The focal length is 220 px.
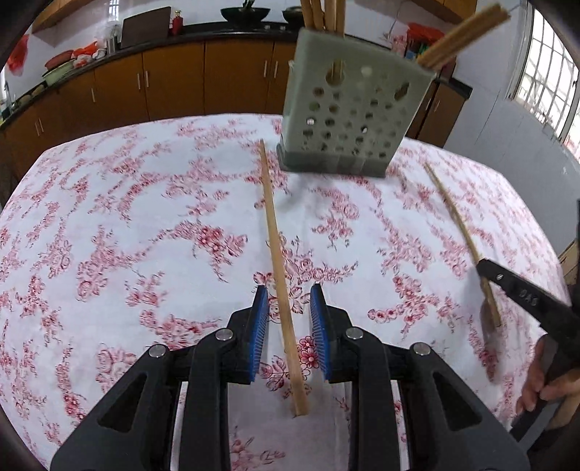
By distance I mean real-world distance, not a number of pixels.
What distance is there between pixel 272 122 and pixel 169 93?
3.882 feet

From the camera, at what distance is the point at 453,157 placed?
1.237 ft

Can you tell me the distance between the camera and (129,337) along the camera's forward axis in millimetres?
104

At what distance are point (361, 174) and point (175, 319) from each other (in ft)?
0.757

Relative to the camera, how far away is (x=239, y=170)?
0.215 m

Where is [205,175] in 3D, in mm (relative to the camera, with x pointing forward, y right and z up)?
(204, -83, 60)

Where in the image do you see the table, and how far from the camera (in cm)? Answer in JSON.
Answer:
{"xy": [108, 224], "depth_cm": 15.1}

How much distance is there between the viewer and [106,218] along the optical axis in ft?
0.507

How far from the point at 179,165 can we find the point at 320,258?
172 millimetres

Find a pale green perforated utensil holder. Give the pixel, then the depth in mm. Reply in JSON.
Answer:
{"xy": [348, 119], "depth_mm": 183}

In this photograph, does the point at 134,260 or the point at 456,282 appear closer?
the point at 134,260

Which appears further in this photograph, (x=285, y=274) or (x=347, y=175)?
(x=347, y=175)

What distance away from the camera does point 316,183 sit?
0.218 meters

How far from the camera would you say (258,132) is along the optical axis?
0.885ft

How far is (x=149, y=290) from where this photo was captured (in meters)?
0.127

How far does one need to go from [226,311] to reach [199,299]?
0.019 m

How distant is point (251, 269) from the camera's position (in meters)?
0.150

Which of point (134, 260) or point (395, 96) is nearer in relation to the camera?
point (134, 260)

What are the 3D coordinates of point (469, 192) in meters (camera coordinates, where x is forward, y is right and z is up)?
(0.289, 0.314, 0.074)
